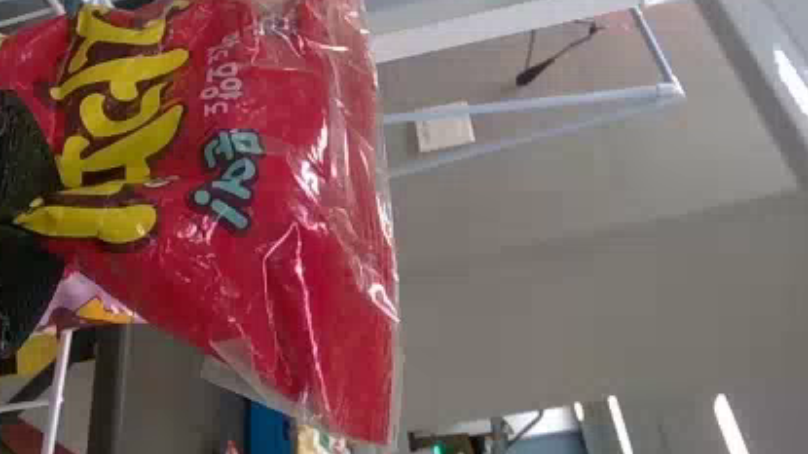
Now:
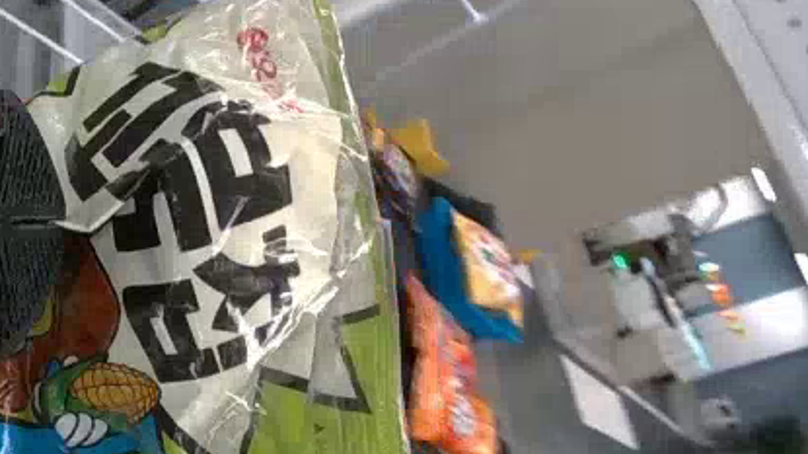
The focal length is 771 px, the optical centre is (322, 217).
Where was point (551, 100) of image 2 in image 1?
[424, 280]
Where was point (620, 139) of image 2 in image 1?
[482, 337]
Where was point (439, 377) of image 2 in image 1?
out of view
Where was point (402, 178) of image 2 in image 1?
hidden
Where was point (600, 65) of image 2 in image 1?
[481, 256]
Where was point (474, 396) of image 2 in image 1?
out of view
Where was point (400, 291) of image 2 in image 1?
out of view
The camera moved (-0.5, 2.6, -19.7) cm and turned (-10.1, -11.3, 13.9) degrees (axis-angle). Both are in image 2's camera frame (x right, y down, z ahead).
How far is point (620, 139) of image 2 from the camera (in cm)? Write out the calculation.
Match in image 1: (482, 337)
Lens distortion: small
Without the rotation = (482, 337) rotated by (10.1, 11.3, -13.9) degrees = (656, 141)
Shift in x = 656 - 620 = 36 px
Pixels from centre = 656 - 322 = 334 px
Depth = (focal length * move right - pixels from centre * move ahead) / shift = (771 * (-0.5) - 334 * (-19.7)) / 36 = (-385.5 - (-6579.8)) / 36 = 6194.3 / 36 = 172.1 cm
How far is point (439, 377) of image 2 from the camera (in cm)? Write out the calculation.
Match in image 1: out of view, so can't triangulate
Estimated depth ~ 120.5 cm
